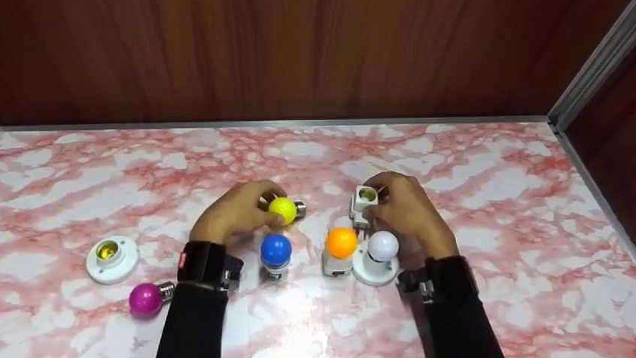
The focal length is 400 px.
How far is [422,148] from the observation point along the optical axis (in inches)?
31.20

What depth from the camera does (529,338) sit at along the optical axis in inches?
22.75

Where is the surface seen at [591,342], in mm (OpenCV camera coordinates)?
(398, 238, 583)

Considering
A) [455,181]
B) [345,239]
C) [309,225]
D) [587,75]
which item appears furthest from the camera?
[587,75]

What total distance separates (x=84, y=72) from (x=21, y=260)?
0.34 metres

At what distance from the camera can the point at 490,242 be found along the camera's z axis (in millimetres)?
674

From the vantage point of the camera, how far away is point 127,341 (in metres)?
0.52

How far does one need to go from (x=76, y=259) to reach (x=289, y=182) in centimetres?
35.9

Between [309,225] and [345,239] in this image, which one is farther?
[309,225]

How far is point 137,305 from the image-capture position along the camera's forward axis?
0.53 m

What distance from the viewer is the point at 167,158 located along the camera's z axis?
28.38 inches

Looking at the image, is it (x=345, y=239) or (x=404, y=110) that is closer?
(x=345, y=239)

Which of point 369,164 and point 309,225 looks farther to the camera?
point 369,164

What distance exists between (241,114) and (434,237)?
0.47 m

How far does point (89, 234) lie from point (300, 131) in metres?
0.41

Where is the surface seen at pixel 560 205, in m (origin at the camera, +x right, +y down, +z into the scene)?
(0.441, 0.049, 0.738)

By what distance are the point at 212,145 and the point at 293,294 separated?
0.33 m

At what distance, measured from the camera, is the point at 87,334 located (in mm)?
521

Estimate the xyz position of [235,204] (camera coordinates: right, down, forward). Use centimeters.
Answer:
(-11.4, 3.5, 53.6)

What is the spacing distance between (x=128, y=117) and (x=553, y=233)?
82.2 centimetres

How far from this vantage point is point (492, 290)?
24.38 inches

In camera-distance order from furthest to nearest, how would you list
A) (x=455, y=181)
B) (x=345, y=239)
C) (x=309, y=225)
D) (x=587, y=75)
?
(x=587, y=75)
(x=455, y=181)
(x=309, y=225)
(x=345, y=239)

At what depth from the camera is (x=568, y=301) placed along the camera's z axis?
2.032 feet
